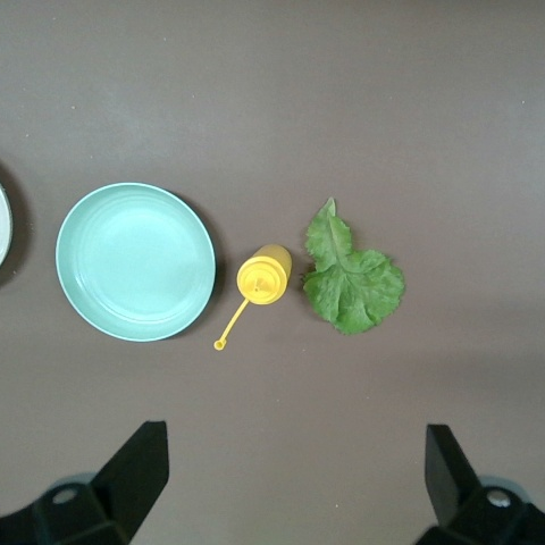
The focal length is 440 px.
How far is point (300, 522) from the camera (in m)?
0.626
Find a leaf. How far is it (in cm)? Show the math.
Location: (353, 288)
Edges: (306, 236), (383, 317)
Apparent size = √((383 - 306)² + (317 - 236)²) = 112 px
Real size ≈ 14.1 cm
Distance from the camera = focal length × real size / apparent size = 440 × 14.1 / 112 = 55.4 cm
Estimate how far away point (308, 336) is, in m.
0.577
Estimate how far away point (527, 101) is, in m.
0.519
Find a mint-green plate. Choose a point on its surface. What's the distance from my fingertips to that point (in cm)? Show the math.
Where the fingertips would meet: pixel (300, 434), depth ≈ 16.4 cm
Mint-green plate: pixel (136, 261), depth ≈ 55.9 cm
Forward = object depth - fingertip depth = 55.9 - 16.4 = 39.5 cm
Right of the fingertips ≈ -23.6 cm
Down from the fingertips ≈ -7.6 cm
Straight-line distance = √(forward² + right² + down²) = √(39.5² + (-23.6)² + (-7.6)²) = 46.6 cm
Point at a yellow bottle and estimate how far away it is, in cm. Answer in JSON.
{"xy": [262, 277], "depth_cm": 41.0}
